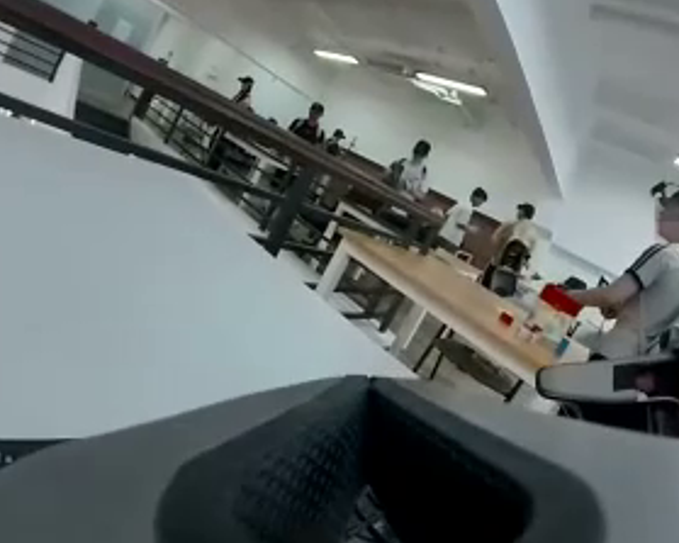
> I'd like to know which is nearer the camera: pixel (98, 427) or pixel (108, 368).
Pixel (98, 427) is closer.
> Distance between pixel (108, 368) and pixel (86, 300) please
I get 3.8 inches.
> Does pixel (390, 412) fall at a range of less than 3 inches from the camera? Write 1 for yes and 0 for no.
0
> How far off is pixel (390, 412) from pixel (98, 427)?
Just about 9.0 inches.
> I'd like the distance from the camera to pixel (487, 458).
I'd say 3.0 inches.
